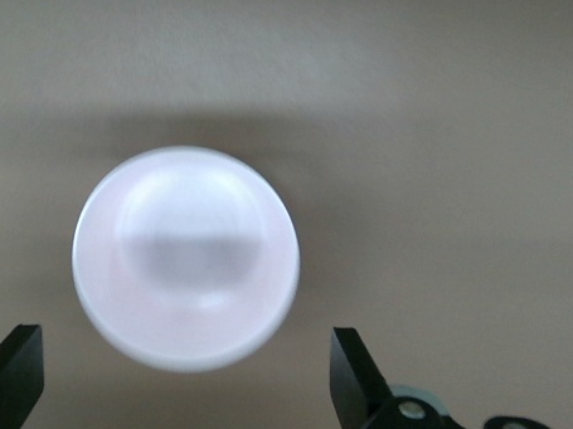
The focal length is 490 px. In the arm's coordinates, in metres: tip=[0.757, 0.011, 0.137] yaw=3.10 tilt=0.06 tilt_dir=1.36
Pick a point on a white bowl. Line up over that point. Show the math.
White bowl: pixel (185, 253)
Spot straight below the gripper: (204, 222)
Error right in the picture ≈ -0.012 m
Error up in the picture ≈ -0.020 m
Picture right, in the arm's axes = (cos(yaw), sin(yaw)) = (cos(3.10), sin(3.10)) = (-0.999, 0.042)
Picture up, in the arm's axes = (-sin(yaw), cos(yaw)) = (-0.042, -0.999)
Move = error right × picture right + error up × picture up = -0.012 × (-0.999, 0.042) + (-0.020) × (-0.042, -0.999) = (0.013, 0.019) m
Target = tip + move = (0.757, 0.011) + (0.013, 0.019) = (0.770, 0.030) m
Distance to move = √(0.013² + 0.019²) = 0.023 m
Lined up before moving (within 0.02 m)? 0.023 ≥ 0.02, so no
